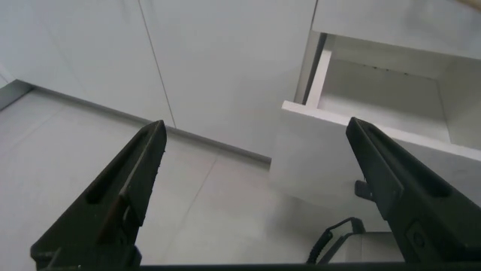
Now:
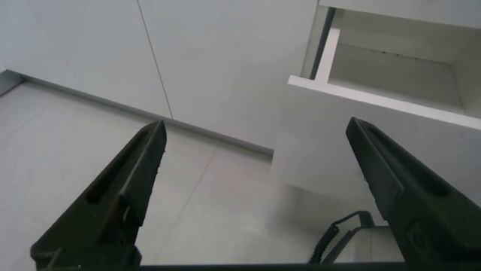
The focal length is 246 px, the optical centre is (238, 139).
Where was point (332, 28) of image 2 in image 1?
[324, 51]
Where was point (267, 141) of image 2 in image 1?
[266, 150]
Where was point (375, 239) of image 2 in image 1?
[365, 245]
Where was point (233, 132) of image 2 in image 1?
[233, 141]
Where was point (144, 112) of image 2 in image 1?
[147, 120]
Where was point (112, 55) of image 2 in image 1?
[118, 69]
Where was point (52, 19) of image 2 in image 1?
[62, 35]
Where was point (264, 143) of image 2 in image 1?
[262, 152]
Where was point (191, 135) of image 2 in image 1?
[192, 143]
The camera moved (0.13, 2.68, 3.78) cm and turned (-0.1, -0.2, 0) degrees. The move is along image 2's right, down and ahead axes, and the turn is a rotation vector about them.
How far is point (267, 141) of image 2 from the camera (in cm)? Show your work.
Match in image 1: (266, 150)
Lens distortion: small
Without the rotation = (266, 150) rotated by (0.1, 0.2, 0) degrees = (267, 150)
Parallax in y = 150 - 141 = 9 px, too small to triangulate
Estimated depth ~ 69.3 cm
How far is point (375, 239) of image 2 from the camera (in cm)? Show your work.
Match in image 1: (365, 245)
Lens distortion: small
Without the rotation = (365, 245) rotated by (0.1, 0.2, 0) degrees = (366, 245)
Parallax in x = 366 - 375 = -9 px, too small to triangulate
Estimated depth ~ 46.5 cm
